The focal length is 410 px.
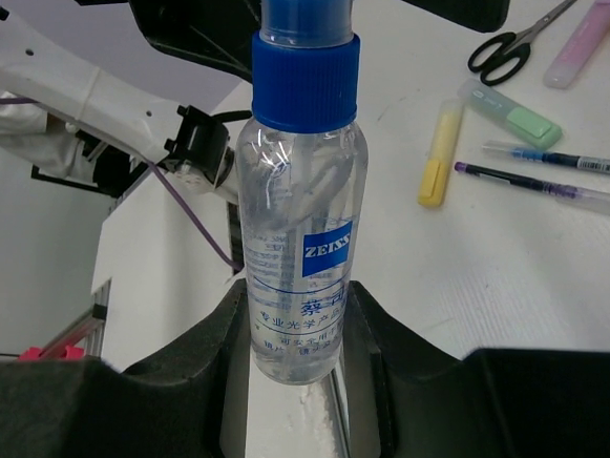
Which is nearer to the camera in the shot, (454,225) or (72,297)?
(454,225)

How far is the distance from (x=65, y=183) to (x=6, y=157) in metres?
1.06

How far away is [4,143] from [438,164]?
1755 mm

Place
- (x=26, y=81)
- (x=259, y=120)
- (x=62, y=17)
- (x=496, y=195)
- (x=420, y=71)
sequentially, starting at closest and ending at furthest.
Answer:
(x=259, y=120), (x=496, y=195), (x=26, y=81), (x=420, y=71), (x=62, y=17)

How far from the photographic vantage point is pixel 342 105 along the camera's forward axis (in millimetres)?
86

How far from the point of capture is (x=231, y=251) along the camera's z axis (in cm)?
61.3

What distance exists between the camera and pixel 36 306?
2.23m

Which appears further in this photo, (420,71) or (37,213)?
(37,213)

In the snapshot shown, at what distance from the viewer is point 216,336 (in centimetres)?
9.2

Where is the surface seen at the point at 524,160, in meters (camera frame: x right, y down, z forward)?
(0.192, -0.060, 0.358)

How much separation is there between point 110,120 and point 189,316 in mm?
312

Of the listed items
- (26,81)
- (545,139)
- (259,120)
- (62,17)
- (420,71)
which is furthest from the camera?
(62,17)

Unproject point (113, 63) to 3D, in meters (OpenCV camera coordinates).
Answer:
(-0.338, -0.293, 0.720)

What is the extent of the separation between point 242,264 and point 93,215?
2.53m

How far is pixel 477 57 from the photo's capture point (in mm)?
434

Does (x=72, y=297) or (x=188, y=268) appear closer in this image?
(x=188, y=268)

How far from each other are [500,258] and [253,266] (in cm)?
29.1

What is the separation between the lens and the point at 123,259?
0.87 meters

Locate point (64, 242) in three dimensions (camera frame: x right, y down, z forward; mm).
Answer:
(-1470, 81, 2501)

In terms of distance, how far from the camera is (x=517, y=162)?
363 mm

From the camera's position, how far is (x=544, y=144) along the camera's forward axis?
0.34 meters

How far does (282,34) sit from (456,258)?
12.95 inches

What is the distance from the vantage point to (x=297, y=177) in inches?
3.56
